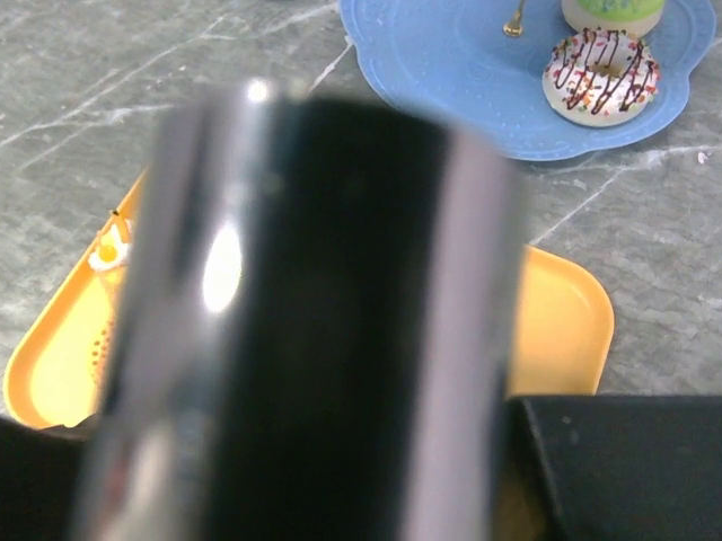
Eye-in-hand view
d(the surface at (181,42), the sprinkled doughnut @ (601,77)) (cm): 31.4
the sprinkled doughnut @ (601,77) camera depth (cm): 31.9
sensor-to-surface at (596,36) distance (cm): 33.1
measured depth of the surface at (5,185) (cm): 33.9
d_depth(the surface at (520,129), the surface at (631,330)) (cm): 4.9
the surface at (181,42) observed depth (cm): 38.7
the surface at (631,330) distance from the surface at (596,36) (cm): 19.6
